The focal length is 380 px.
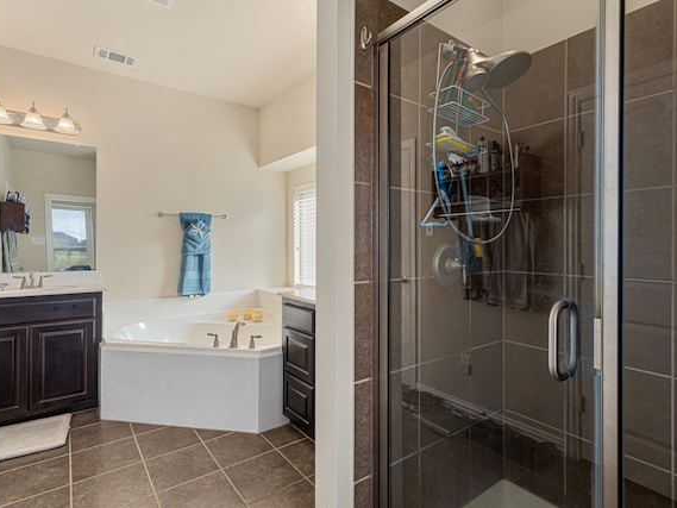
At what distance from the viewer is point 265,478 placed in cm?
204

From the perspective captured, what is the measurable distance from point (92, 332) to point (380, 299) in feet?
7.88

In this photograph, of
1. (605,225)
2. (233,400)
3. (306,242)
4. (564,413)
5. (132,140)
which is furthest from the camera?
(306,242)

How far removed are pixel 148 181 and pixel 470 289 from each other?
308 cm

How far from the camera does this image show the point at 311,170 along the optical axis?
3967 mm

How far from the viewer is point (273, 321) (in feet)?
12.0

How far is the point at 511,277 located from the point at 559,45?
84 centimetres

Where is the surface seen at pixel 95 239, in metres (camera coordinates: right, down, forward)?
(-2.08, -0.12, 3.21)

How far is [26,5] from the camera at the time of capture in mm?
2382

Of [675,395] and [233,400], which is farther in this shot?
[233,400]

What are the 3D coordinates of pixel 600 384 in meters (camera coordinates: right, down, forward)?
(0.71, 0.36, 1.06)

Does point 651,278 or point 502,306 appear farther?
point 502,306

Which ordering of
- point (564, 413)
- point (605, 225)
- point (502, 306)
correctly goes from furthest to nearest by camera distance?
point (502, 306) → point (564, 413) → point (605, 225)

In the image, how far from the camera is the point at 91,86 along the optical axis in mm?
3192

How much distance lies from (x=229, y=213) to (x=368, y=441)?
9.62 feet

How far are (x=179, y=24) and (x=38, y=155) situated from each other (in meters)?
1.60

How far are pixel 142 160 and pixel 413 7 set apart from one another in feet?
8.95

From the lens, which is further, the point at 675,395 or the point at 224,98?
the point at 224,98

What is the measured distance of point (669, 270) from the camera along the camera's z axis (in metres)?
1.34

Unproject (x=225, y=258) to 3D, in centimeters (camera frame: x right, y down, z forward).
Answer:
(-117, 5, 391)

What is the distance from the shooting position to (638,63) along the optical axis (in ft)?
4.10

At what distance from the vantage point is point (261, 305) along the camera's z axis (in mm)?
4020

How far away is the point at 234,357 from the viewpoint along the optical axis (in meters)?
2.57
